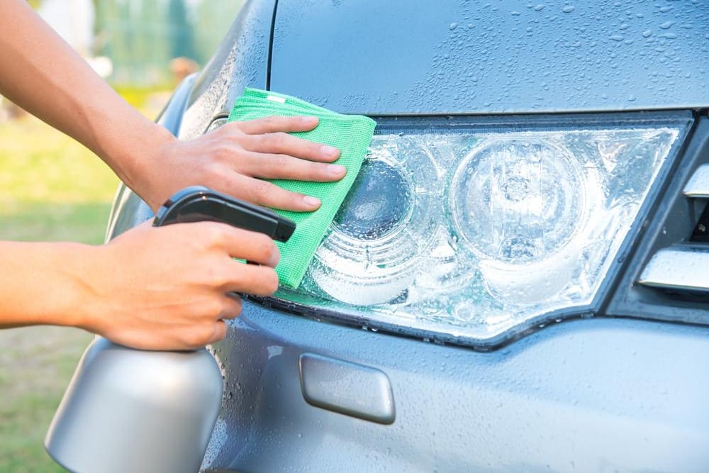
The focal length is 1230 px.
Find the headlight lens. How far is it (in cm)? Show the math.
Pixel: (485, 223)
Edge pixels: (272, 300), (686, 130)
Apparent size = sqrt((686 - 272)^2 + (300 - 130)^2) = 448 px
Physical size: about 38.5 cm
Distance from the camera = focal length * physical size / apparent size = 1230 * 38.5 / 448 = 105.7 cm
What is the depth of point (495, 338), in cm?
101.1
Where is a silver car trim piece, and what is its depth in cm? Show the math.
Pixel: (347, 388)
Edge pixels: (300, 369), (393, 407)
Apparent size = sqrt((393 - 300)^2 + (407 - 369)^2) = 100 px
Physical size: about 8.4 cm
Distance from the camera = focal length * physical size / apparent size = 1230 * 8.4 / 100 = 103.3 cm
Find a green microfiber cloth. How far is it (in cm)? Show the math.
Pixel: (327, 193)
Edge pixels: (299, 284), (306, 102)
Apparent size = sqrt((306 - 299)^2 + (284 - 102)^2) = 182 px
Physical size: about 16.5 cm
Distance from the camera = focal length * physical size / apparent size = 1230 * 16.5 / 182 = 111.5 cm
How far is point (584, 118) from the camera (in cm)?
105.6
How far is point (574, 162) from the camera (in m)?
1.057
